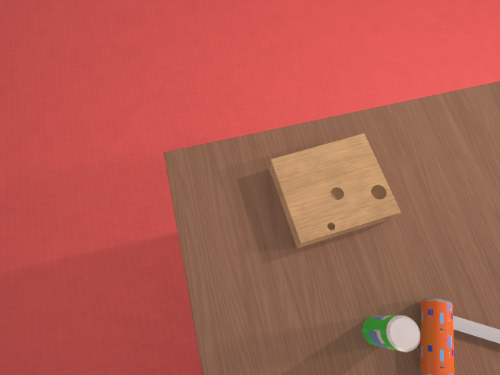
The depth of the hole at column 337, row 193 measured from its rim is 12 mm.
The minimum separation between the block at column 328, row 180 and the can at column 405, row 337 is 165 mm.
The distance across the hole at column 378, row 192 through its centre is 31 mm.
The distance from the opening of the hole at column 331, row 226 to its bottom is 13 mm.
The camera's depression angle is 70°.
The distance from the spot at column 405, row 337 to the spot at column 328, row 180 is 312 mm.
